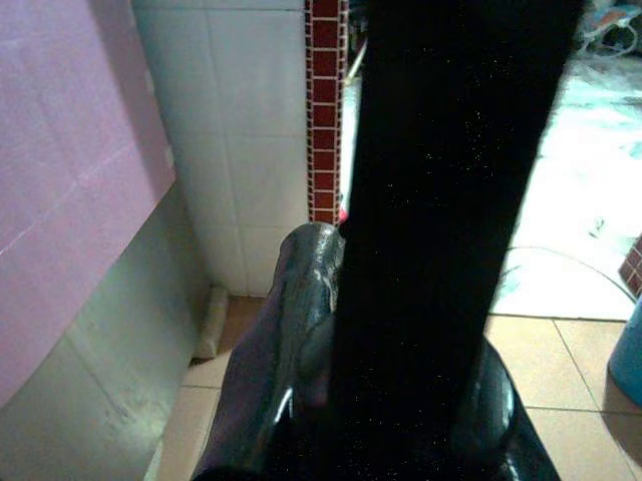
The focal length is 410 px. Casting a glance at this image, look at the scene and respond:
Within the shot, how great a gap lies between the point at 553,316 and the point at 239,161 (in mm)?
929

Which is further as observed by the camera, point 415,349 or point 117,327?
point 117,327

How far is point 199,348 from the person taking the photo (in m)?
0.999

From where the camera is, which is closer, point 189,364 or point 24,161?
point 24,161

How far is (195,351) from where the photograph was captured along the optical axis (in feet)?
3.296

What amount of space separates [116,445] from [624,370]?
3.437ft

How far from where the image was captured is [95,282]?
0.548 metres

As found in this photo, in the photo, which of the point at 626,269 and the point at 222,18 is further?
the point at 626,269

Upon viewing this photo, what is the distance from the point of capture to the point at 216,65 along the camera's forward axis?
797mm

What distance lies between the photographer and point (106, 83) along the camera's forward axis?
57.9 cm

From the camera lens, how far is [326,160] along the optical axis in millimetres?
884

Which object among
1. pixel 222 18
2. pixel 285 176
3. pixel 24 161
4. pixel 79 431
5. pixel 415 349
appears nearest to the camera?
pixel 415 349

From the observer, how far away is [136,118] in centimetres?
66.0

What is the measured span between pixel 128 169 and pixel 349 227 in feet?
2.179

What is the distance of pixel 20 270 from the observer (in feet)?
1.393

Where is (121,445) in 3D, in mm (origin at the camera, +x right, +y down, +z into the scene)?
(-322, 332, 655)

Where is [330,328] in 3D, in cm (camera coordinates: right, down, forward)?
(0.1, 1.4, 6.5)

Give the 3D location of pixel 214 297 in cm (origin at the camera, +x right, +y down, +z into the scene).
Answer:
(-29.1, 15.5, 109.9)

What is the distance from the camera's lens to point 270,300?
0.077m

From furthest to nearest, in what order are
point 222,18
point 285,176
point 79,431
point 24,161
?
point 285,176
point 222,18
point 79,431
point 24,161

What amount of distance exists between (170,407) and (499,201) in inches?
35.79

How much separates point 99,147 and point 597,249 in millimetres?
1450

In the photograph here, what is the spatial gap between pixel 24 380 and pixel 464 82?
0.534 metres
